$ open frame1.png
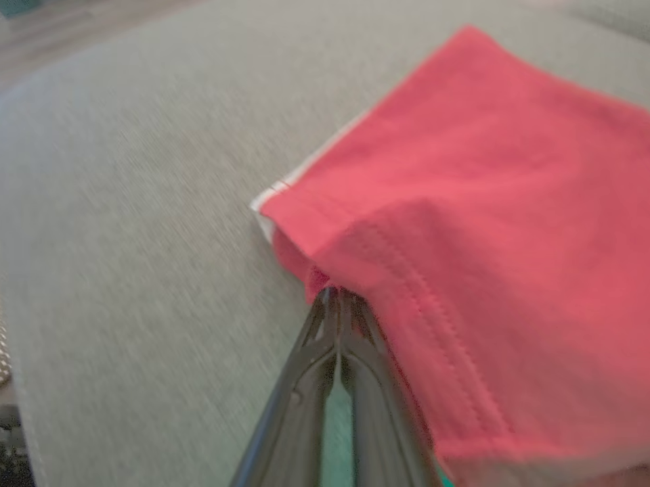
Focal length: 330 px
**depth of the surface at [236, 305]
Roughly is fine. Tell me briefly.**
The depth is 0.14 m.

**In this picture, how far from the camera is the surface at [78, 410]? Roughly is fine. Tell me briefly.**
The depth is 0.14 m.

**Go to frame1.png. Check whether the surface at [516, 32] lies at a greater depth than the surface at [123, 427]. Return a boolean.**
True

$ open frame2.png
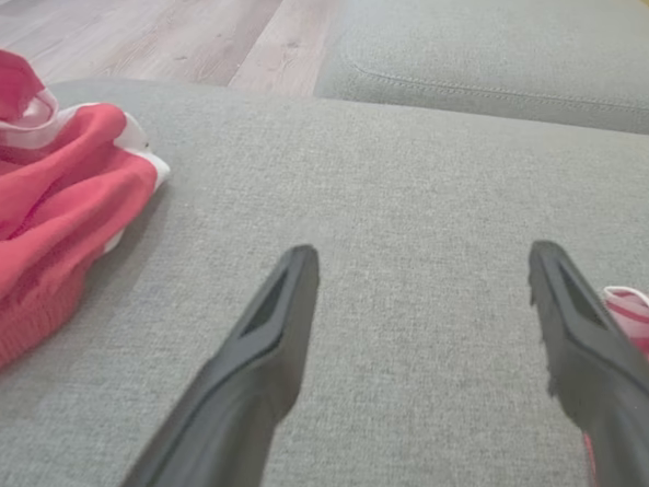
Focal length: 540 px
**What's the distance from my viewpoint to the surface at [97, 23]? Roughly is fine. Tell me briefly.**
Maybe 1.56 m.

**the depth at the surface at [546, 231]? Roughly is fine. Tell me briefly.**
Roughly 0.28 m from the viewpoint.

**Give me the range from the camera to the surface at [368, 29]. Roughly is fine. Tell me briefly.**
That's 0.64 m.

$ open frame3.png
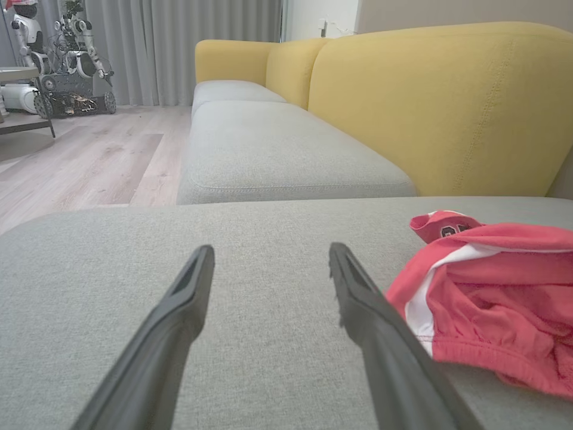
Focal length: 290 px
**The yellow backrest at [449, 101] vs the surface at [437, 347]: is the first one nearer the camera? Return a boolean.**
False

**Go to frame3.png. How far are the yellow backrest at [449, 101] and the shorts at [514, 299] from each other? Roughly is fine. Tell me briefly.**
0.59 m

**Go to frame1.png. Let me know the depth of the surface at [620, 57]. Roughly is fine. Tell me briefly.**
0.22 m or so.

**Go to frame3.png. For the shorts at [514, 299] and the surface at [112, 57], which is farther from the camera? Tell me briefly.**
Probably the surface at [112, 57].

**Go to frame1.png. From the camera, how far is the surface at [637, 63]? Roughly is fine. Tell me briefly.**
0.22 m or so.

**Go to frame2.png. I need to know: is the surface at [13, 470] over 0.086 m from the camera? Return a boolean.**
True

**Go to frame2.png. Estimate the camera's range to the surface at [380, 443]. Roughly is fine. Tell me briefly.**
0.19 m.

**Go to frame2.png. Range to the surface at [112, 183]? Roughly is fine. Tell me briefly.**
That's 0.25 m.

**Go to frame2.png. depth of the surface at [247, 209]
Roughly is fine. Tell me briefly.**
The surface at [247, 209] sits about 0.29 m away.

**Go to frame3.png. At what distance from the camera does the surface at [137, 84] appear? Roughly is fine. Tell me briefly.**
It's about 3.25 m away.

